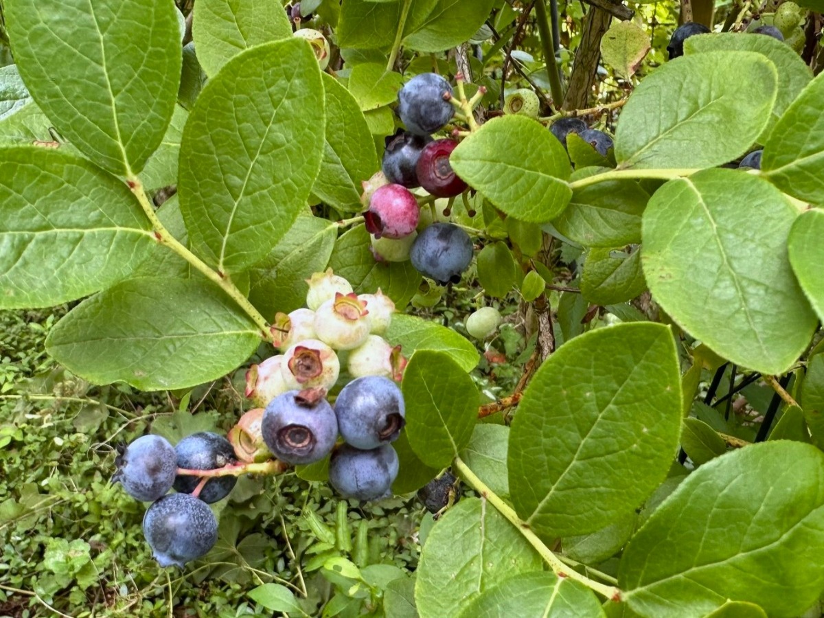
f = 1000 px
[INFO] the berry cluster stem seen at (197, 260) overall length: 4.4 centimeters
[INFO] object width the green leaf seen at (252, 152): 2.7 centimeters
[INFO] the green leaf seen at (252, 152) longest visible dimension: 4.6 centimeters
[INFO] max dimension of the cluster of blueberries seen at (285, 421): 6.5 centimeters
[INFO] true distance the berry stalk seen at (531, 535) to the cluster of blueberries seen at (285, 421): 5.7 centimeters
[INFO] the ripe blue blueberry seen at (180, 529) width estimate: 1.4 centimeters
